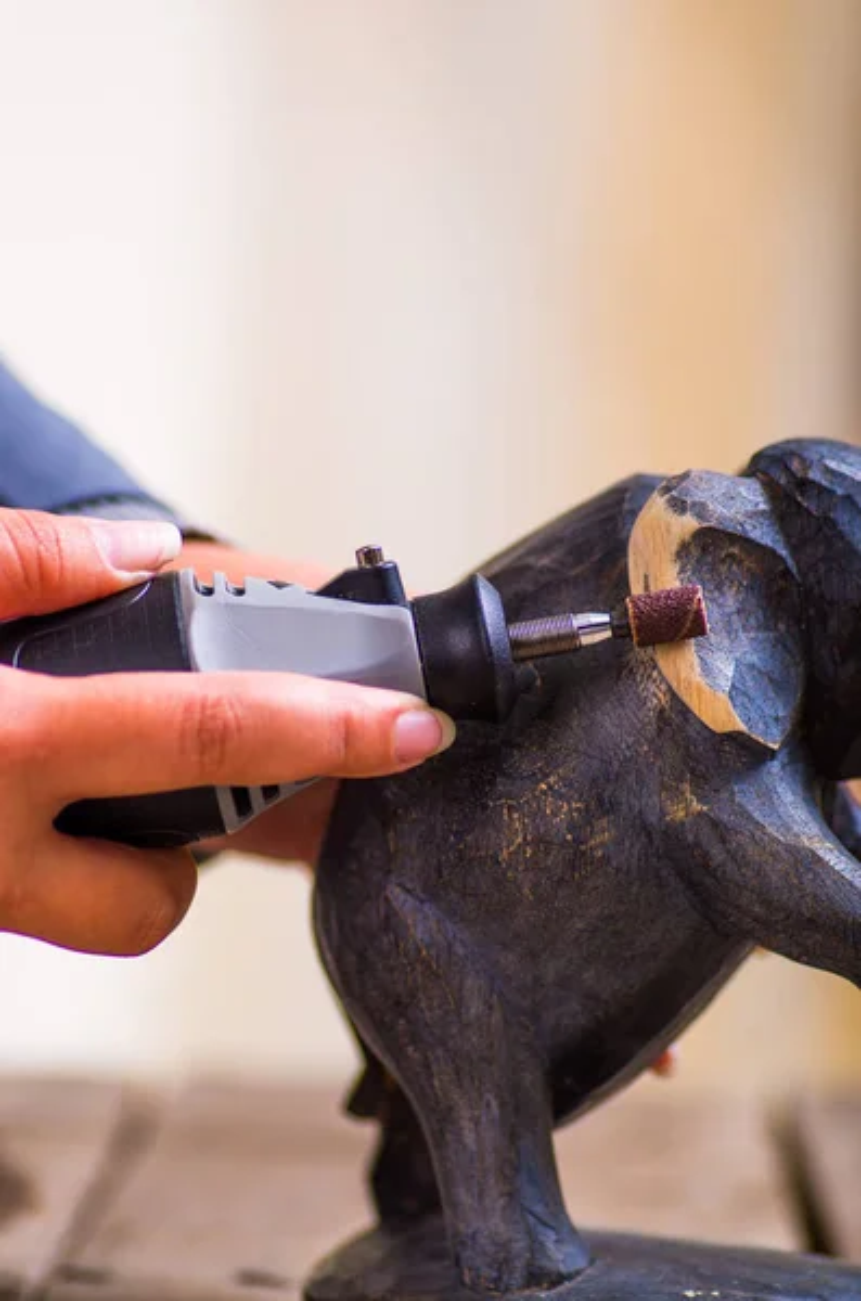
distance from camera to the sanding drum bit:
432mm
